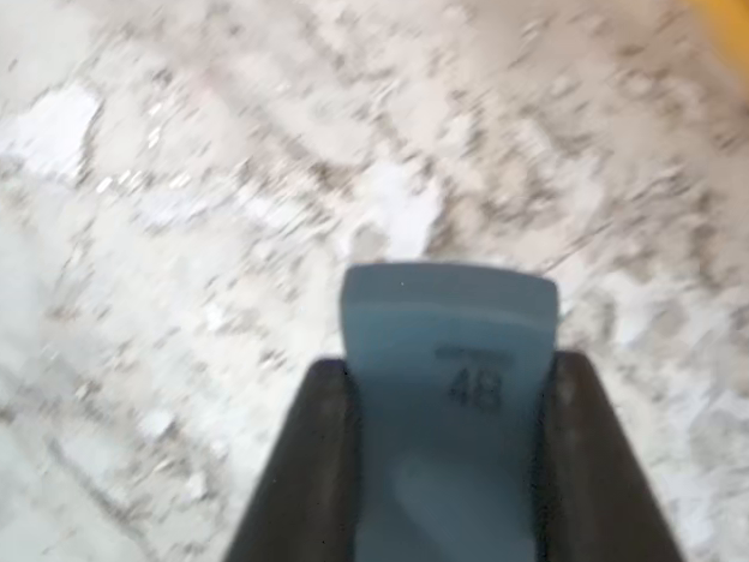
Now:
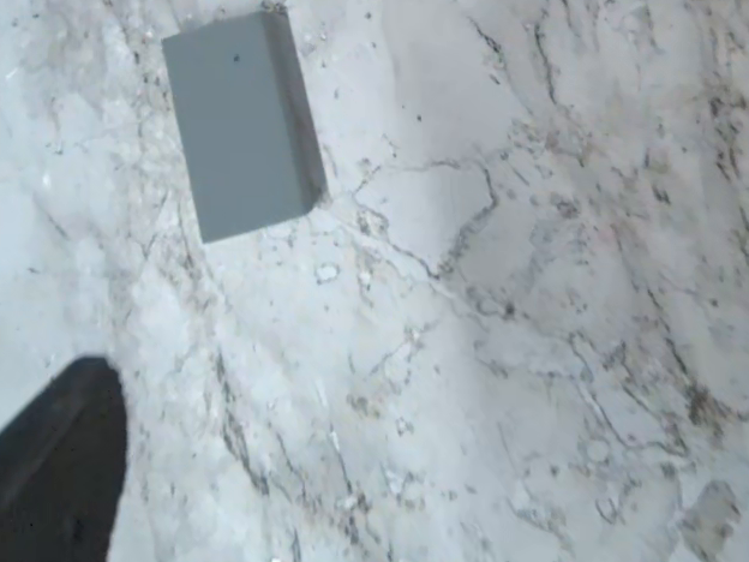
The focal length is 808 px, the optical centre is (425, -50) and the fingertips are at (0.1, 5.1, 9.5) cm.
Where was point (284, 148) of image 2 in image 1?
out of view
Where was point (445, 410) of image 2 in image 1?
[129, 281]
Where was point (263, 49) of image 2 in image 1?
out of view
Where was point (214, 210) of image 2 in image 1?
out of view
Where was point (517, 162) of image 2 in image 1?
[108, 60]
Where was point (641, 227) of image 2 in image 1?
[227, 62]
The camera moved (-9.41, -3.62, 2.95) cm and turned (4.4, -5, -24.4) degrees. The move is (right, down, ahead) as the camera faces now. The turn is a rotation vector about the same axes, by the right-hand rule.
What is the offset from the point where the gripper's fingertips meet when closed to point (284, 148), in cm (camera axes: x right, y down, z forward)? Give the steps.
In image 1: out of view, so can't triangulate
Depth by eye ≈ 18.2 cm
Right of the camera ≈ -3.2 cm
Down from the camera ≈ 4.1 cm
From the fingertips = (right, down, depth) - fingertips = (-3.2, 4.1, 18.2) - (0.1, 5.1, 9.5) = (-3.3, -1.0, 8.7) cm
If I closed now, would that point be between the fingertips? no
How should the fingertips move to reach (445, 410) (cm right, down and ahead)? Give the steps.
In image 1: (129, 281)
Lens distortion: small
Corrected for the turn = (129, 281) rotated by (-4.4, 5, 24.4) degrees = (77, 202)
Parallax in x = 77 - 445 = -368 px
Pixels from centre = 77 - 425 = -348 px
Depth = (focal length × move right - pixels from centre × move ahead) / parallax = (808 × (-9.41) - (-348) × 2.95) / (-368) = (-7603.28 - (-1026.6)) / (-368) = -6576.68 / (-368) = 17.9 cm
Right of the camera ≈ 0.4 cm
Down from the camera ≈ 9.5 cm
From the fingertips = (right, down, depth) - fingertips = (0.4, 9.5, 17.9) - (0.1, 5.1, 9.5) = (0.3, 4.4, 8.4) cm
If I closed now, would that point be between the fingertips? no
